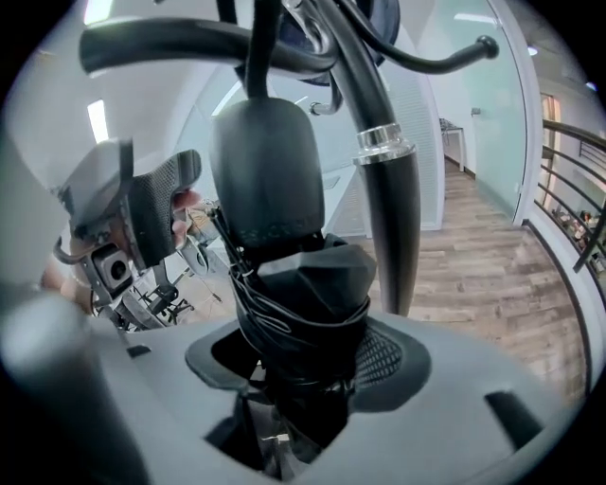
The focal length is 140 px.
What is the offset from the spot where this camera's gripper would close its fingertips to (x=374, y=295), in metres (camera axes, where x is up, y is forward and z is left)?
(-0.389, 0.901, -0.532)

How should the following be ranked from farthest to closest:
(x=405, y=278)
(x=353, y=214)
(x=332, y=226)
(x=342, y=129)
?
1. (x=353, y=214)
2. (x=342, y=129)
3. (x=332, y=226)
4. (x=405, y=278)

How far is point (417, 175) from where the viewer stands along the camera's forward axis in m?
0.09

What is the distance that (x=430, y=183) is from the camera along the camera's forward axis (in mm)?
931

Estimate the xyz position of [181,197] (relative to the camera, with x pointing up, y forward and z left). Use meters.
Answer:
(0.037, 0.103, 0.115)

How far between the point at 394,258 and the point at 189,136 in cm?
293.5

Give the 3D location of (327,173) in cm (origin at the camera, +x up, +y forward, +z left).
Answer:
(58.1, 121.2, -18.1)

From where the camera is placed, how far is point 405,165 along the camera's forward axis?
0.08 meters

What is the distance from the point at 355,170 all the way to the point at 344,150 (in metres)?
0.29

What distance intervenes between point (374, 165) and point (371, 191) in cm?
2.4

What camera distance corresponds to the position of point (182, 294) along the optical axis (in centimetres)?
218.4

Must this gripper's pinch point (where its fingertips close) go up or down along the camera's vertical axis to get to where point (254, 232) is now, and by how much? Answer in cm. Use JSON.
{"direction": "up", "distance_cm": 5.6}

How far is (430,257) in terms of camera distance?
95.0 cm

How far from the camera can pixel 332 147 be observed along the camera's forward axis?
3.627 ft

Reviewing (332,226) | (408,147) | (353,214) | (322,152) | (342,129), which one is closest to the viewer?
(408,147)

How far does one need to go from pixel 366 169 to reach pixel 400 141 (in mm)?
32

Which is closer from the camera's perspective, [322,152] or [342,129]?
[342,129]

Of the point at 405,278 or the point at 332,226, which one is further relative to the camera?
the point at 332,226

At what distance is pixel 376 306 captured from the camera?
0.94 meters

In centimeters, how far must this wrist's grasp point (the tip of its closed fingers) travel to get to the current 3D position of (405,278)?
13.0

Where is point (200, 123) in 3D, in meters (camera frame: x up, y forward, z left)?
(1.588, 1.370, 1.475)

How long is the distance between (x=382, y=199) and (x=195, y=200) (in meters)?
0.16

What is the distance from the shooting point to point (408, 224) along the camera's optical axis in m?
0.11

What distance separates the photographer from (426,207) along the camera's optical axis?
1.07 metres

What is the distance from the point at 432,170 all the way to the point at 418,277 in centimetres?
85.6

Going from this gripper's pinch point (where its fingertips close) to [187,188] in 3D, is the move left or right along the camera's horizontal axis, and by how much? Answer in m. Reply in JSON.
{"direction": "left", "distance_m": 0.089}

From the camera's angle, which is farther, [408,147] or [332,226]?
[332,226]
